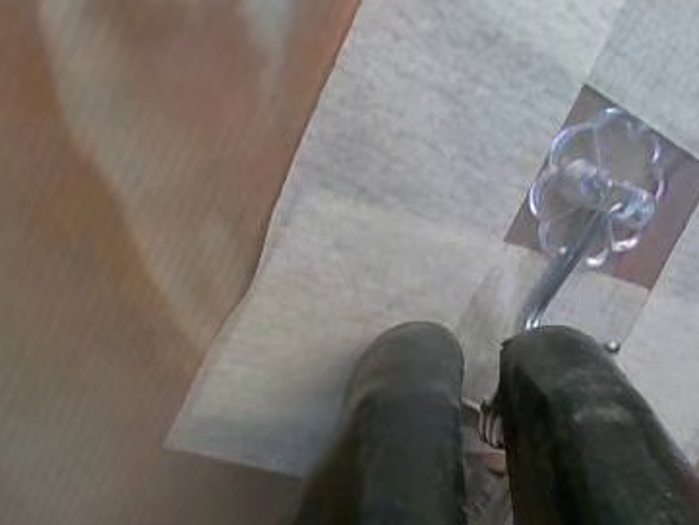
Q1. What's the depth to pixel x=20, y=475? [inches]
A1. approximately 3.8 inches

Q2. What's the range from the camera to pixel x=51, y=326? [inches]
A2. approximately 3.6 inches

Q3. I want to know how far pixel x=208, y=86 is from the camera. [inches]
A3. approximately 3.5 inches

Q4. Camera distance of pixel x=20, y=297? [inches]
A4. approximately 3.5 inches

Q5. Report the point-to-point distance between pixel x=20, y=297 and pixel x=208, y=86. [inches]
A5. approximately 1.3 inches

